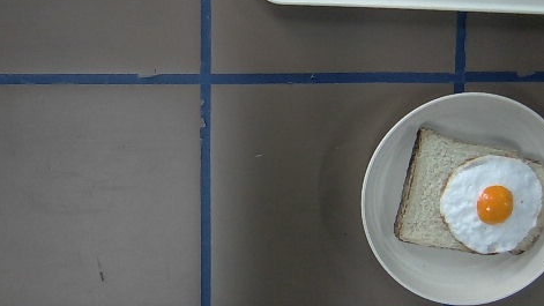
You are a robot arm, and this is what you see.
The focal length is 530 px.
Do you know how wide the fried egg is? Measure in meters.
0.094 m.
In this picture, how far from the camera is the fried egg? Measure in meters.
0.488 m.
